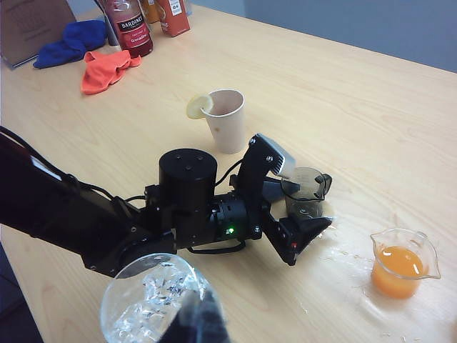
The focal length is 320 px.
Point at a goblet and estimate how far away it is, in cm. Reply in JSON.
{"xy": [143, 300], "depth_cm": 22.6}
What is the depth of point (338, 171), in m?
0.507
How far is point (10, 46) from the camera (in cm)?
94.6
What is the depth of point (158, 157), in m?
0.601
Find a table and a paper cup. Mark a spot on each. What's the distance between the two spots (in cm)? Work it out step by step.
Table: at (343, 249), depth ≈ 41.7 cm
Paper cup: at (225, 119), depth ≈ 50.9 cm
Gap in the image plane ≈ 23.7 cm
Depth gap = 50.9 − 41.7 = 9.2 cm
Distance = √(gap in the image plane² + depth gap²) = √(23.7² + 9.2²) = 25.4 cm
